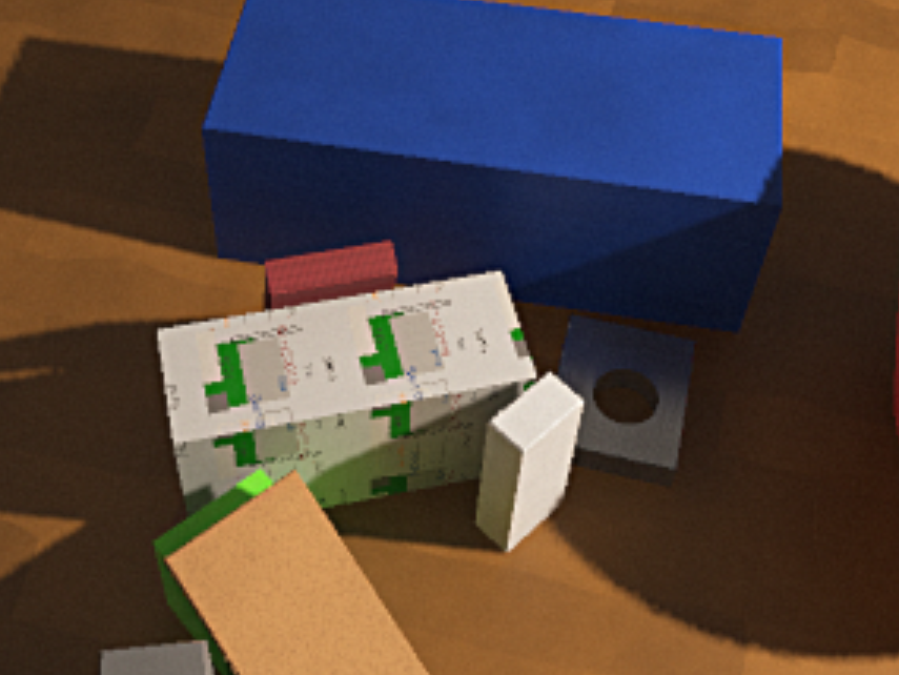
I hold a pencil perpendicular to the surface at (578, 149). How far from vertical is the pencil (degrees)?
0

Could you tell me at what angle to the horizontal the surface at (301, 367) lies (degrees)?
0

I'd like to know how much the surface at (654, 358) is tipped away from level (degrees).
1

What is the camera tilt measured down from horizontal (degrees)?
55

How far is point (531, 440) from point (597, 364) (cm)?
10.0

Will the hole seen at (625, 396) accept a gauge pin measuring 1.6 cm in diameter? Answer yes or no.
Yes.

